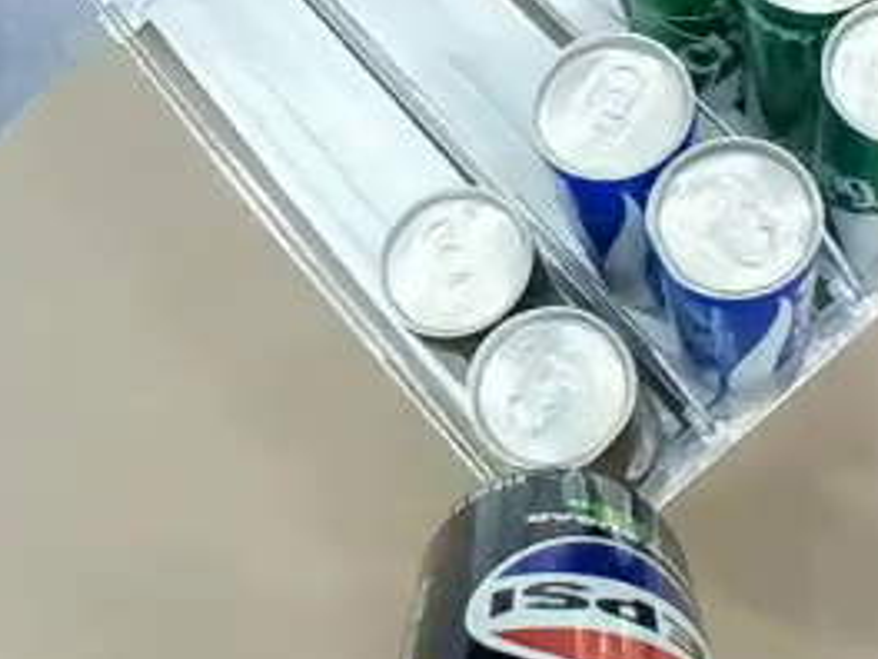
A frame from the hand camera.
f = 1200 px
Suppose you stand behind the camera facing the same way. Which shoulder, right or left, is the red-blue logo farther from? left
If a marble started at the red-blue logo and rolled straight toward the left edge of the photo, would it cross the photo's centre line? yes
